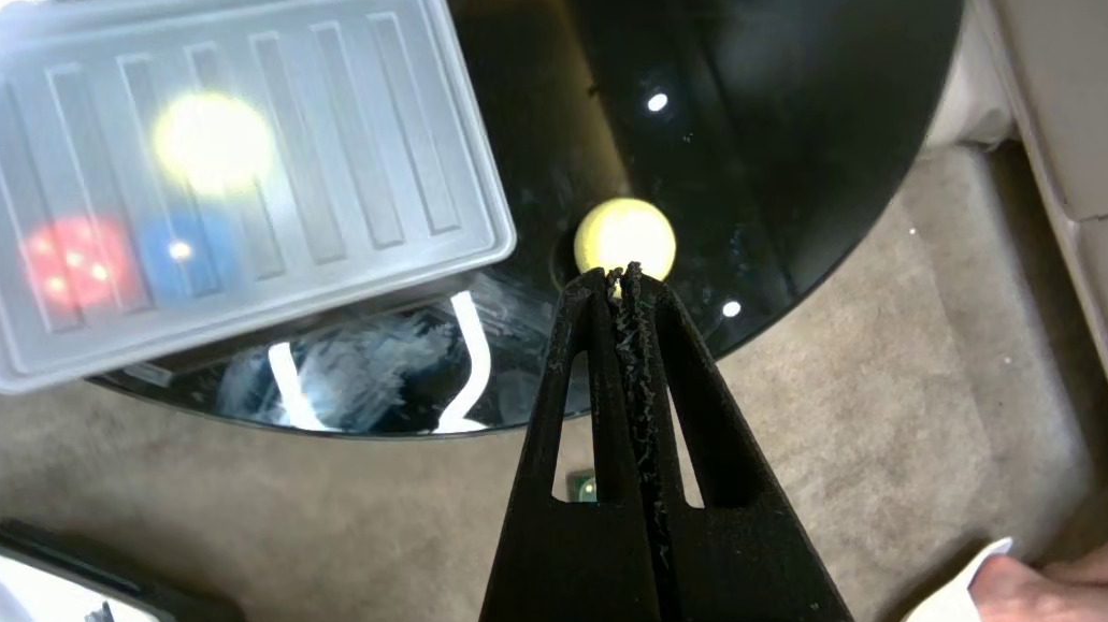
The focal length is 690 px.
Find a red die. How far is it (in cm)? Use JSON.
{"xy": [74, 259], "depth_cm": 34.3}
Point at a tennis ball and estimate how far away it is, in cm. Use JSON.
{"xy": [212, 141], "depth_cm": 36.5}
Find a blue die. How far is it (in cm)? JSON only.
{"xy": [188, 251], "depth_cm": 35.8}
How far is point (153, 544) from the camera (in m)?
0.77
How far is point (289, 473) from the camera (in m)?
0.78
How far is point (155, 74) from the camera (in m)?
0.36
